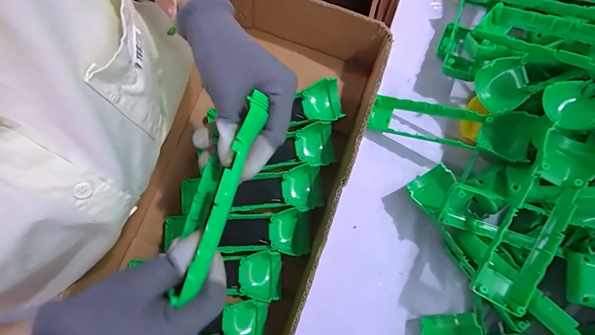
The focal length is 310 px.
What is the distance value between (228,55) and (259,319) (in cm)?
26.8

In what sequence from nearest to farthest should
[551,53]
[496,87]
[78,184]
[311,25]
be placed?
1. [78,184]
2. [551,53]
3. [496,87]
4. [311,25]

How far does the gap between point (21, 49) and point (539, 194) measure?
386mm

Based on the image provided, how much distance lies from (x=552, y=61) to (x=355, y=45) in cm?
19.8

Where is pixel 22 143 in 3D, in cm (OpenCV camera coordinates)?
(-16.0, -1.4, 18.0)

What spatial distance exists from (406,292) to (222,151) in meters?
0.239

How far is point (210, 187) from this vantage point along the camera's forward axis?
0.253 metres

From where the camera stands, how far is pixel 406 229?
0.342 m

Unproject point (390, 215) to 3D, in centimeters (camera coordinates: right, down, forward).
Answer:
(10.4, 5.4, 34.6)

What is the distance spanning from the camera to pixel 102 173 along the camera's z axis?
21.1cm

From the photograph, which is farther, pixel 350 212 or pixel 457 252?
pixel 350 212

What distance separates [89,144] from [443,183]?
319mm

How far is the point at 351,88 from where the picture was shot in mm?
407

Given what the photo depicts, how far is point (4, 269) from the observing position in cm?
19.2

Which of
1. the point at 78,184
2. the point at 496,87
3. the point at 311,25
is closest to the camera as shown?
the point at 78,184

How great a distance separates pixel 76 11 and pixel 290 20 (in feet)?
0.817

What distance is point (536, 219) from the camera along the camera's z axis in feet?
0.999

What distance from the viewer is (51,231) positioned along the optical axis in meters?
0.206

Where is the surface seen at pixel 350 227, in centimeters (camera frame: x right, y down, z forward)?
(5.9, 6.7, 34.3)

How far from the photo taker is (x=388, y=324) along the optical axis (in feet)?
1.032

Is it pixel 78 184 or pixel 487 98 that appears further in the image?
pixel 487 98

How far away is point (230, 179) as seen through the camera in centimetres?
22.3

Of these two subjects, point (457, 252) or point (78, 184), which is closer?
point (78, 184)
